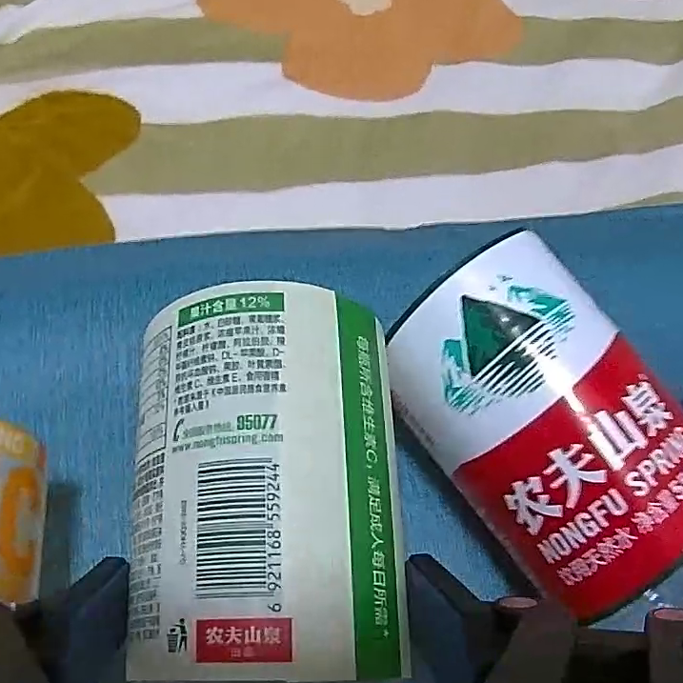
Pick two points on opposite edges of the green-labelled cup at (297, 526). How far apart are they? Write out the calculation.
Real span ≈ 5.1 cm
Endpoints: (132, 526), (399, 526)
Span in pixels = 399 - 132 = 267 px
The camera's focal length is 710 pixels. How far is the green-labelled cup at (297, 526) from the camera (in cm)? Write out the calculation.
Depth = focal length × real span / span in pixels = 710 × 5.1 / 267 = 13.6 cm
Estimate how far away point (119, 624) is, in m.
0.131
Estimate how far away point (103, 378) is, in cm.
21.2
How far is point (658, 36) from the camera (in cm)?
56.7
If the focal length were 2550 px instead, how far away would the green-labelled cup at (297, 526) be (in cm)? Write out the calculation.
Depth = focal length × real span / span in pixels = 2550 × 5.1 / 267 = 48.7 cm
